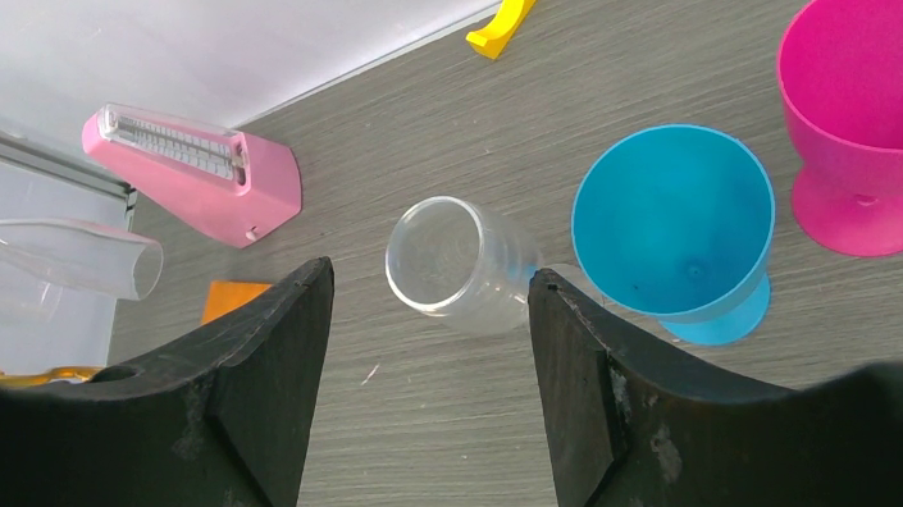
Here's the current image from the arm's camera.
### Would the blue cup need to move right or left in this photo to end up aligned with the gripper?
Left.

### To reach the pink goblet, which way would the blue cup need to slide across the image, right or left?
Right.

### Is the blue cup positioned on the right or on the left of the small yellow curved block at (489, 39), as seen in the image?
Right.

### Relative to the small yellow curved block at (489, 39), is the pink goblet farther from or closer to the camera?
Closer.

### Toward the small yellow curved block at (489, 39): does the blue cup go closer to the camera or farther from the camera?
Farther.

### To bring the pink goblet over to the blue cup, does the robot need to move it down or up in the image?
Down.

